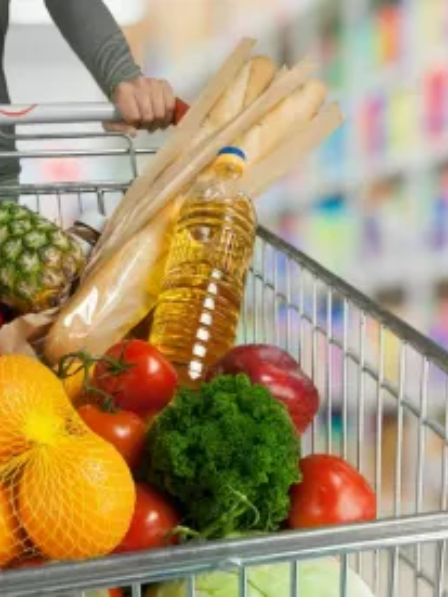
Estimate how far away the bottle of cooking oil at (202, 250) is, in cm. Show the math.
Edges: (230, 146), (183, 380)
True size ~ 26.4 cm
Apparent size = sqrt((230 - 183)**2 + (380 - 146)**2) = 239 px
Focal length ~ 1170 px
Depth = focal length * true size / apparent size = 1170 * 26.4 / 239 = 129.2 cm
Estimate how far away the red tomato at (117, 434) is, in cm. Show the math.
Edges: (80, 406), (138, 463)
True size ~ 6.7 cm
Apparent size = sqrt((138 - 80)**2 + (463 - 406)**2) = 81 px
Depth = focal length * true size / apparent size = 1170 * 6.7 / 81 = 96.8 cm
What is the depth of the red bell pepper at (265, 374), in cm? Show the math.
Edges: (224, 353), (316, 413)
True size ~ 10.3 cm
Apparent size = sqrt((316 - 224)**2 + (413 - 353)**2) = 110 px
Depth = focal length * true size / apparent size = 1170 * 10.3 / 110 = 109.6 cm
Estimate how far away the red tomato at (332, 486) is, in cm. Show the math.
Edges: (290, 495), (375, 495)
True size ~ 6.7 cm
Apparent size = 375 - 290 = 85 px
Depth = focal length * true size / apparent size = 1170 * 6.7 / 85 = 92.2 cm
